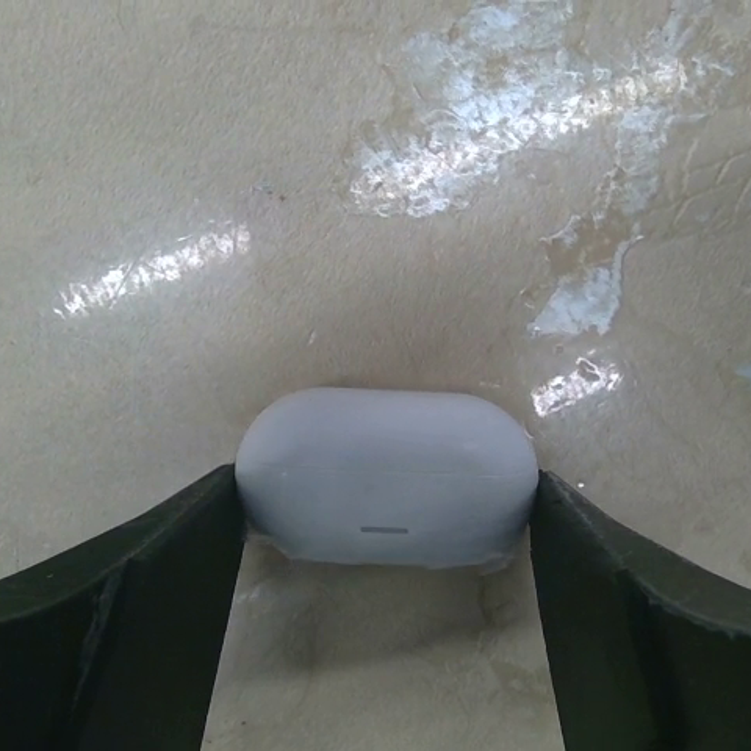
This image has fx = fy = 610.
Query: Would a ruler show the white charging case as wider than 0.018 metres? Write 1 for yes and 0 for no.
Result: 1
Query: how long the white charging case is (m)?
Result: 0.065 metres.
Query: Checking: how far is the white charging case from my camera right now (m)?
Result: 0.128 metres.
